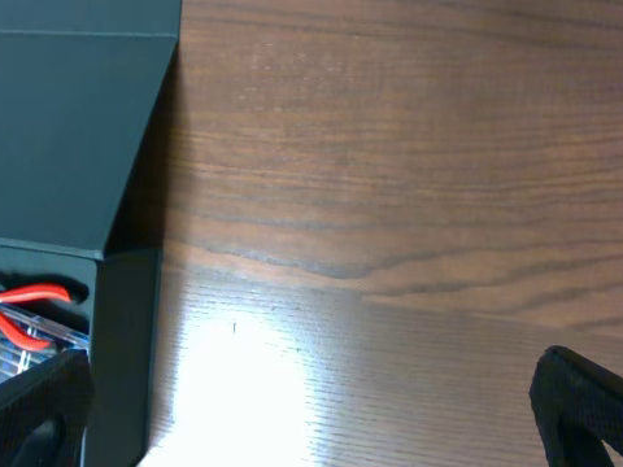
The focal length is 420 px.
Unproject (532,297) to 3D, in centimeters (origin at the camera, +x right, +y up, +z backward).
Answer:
(15.4, -4.5, -30.0)

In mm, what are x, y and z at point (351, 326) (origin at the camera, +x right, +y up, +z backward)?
(29, -70, -318)

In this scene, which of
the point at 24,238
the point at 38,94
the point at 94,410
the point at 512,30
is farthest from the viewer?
the point at 38,94

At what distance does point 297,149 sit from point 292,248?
0.243ft

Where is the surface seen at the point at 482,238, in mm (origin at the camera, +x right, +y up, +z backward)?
(120, -3, -302)

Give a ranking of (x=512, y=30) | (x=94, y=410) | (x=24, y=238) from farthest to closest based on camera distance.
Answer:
(x=512, y=30)
(x=24, y=238)
(x=94, y=410)

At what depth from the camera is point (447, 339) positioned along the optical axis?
0.310 metres

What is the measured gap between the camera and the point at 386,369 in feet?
1.040

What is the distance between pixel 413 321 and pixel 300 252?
9.7 cm

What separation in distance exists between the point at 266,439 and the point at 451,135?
0.270m

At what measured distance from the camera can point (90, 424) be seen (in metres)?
0.081

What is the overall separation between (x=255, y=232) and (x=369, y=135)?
112 mm

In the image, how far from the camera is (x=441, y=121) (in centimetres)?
30.0

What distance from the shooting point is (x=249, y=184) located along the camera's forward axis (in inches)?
12.65

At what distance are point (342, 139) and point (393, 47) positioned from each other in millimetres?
74

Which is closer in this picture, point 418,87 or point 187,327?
point 418,87

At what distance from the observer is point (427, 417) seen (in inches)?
12.41

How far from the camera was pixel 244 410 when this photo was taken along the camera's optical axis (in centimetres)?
33.4

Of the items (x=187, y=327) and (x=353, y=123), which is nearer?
(x=353, y=123)

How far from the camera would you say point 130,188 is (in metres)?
0.335

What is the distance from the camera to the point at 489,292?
304mm

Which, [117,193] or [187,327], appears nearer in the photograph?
[117,193]

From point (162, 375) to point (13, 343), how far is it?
0.121m
